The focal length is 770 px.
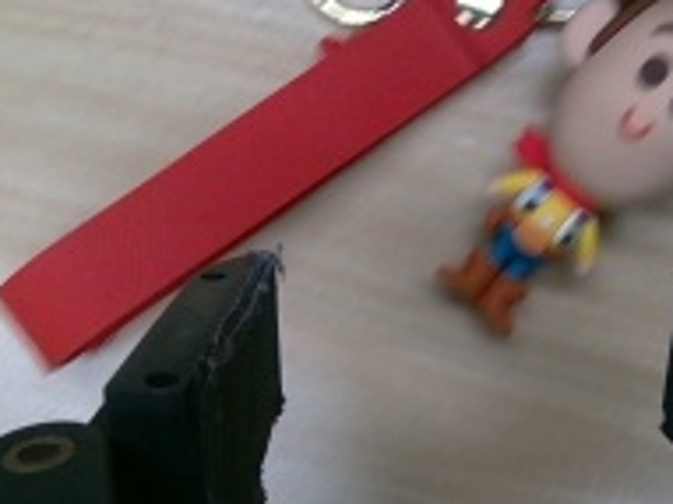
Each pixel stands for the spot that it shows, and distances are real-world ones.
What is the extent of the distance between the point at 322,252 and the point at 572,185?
0.05 metres

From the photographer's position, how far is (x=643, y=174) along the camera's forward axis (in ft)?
0.37

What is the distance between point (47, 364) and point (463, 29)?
3.58 inches

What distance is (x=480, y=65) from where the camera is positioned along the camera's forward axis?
12.9cm

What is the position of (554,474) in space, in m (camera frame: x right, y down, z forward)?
(0.039, 0.040, 0.132)

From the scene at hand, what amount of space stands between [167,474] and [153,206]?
0.223 feet

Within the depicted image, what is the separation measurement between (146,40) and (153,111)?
0.01 metres

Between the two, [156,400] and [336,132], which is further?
[336,132]

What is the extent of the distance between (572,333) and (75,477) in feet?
0.30

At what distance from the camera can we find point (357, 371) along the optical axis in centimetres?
13.7

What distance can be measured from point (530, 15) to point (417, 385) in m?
0.07

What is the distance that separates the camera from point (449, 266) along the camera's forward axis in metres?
0.13

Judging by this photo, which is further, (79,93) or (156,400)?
(79,93)

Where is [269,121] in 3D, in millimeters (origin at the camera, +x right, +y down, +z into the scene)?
(-11, -22, 131)

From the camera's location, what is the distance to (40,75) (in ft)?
0.48

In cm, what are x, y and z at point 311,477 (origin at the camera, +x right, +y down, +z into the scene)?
(-0.4, 4.1, 13.8)

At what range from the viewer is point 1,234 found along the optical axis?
14.7 cm

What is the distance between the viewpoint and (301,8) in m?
0.14

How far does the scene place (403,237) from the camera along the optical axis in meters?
0.14

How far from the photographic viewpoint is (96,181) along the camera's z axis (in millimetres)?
144
